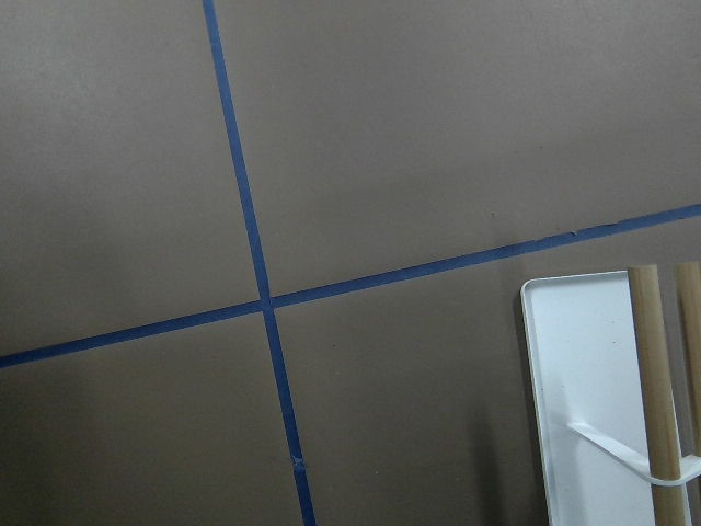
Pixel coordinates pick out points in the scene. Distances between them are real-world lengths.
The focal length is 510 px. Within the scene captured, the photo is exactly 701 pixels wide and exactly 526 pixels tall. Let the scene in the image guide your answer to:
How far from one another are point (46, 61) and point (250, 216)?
0.24 meters

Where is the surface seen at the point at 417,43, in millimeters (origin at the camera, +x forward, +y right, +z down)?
(448, 59, -196)

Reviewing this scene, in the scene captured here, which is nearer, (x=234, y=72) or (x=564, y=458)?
(x=564, y=458)

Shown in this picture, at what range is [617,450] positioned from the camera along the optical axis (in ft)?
1.11

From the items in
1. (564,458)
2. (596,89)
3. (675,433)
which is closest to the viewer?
(675,433)

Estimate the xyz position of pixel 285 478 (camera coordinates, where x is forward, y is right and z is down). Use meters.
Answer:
(0.420, -0.054, 0.175)

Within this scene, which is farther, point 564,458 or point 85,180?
point 85,180

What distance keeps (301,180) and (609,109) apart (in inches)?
10.62

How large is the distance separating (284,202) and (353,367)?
0.503 ft

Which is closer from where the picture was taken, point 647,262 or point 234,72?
point 647,262

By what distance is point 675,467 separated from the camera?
0.28m

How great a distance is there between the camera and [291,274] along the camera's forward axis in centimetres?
43.6

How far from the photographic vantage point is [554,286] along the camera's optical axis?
422mm

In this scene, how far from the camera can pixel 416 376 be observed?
42.2 cm

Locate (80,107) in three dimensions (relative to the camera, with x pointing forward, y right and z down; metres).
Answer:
(0.461, -0.245, -0.143)

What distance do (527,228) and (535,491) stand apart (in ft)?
0.70

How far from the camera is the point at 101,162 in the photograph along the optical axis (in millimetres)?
455

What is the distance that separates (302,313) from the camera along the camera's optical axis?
0.43m

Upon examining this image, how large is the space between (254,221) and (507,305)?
22.6cm

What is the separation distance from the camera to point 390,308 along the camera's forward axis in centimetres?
42.9

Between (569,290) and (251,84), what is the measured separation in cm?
32.6

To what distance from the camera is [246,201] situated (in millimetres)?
444

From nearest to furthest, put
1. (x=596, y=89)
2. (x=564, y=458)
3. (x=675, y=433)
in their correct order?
(x=675, y=433) → (x=564, y=458) → (x=596, y=89)
